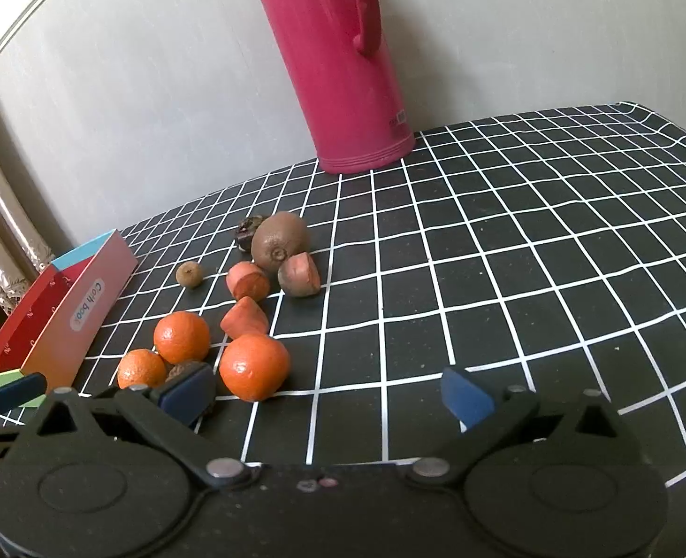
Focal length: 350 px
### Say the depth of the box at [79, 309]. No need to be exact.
Approx. 29cm.

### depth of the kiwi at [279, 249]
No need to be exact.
Approx. 26cm.

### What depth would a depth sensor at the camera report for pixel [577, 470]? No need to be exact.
Approx. 5cm.

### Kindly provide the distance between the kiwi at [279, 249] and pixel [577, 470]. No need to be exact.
Approx. 24cm.

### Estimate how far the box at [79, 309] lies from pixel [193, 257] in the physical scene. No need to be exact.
Approx. 15cm.

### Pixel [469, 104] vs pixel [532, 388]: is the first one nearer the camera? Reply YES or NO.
NO.

